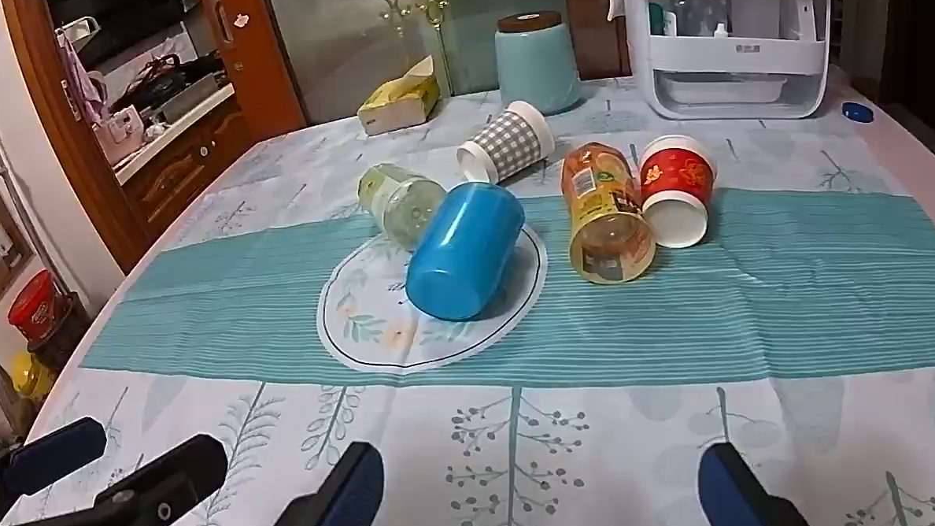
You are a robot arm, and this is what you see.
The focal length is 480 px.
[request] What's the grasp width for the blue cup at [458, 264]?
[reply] about 0.07 metres
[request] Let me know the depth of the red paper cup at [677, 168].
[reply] about 0.36 metres
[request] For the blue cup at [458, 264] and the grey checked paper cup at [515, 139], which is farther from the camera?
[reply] the grey checked paper cup
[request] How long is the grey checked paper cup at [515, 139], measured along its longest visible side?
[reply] about 0.10 metres
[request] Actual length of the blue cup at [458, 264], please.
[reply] about 0.11 metres
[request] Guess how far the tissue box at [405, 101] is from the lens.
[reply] about 0.64 metres
